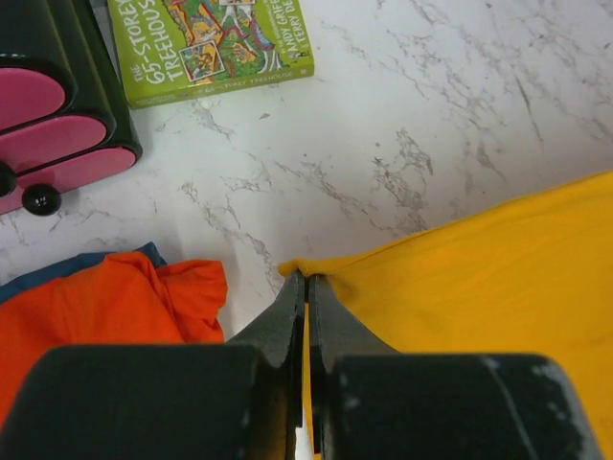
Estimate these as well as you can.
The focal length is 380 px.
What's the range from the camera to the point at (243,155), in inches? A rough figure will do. 16 inches
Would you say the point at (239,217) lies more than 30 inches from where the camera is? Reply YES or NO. NO
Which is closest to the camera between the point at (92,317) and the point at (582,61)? The point at (92,317)
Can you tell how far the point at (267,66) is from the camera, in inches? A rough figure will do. 15 inches
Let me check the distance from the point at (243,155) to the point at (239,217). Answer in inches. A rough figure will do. 3 inches
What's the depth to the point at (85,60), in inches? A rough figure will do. 12 inches
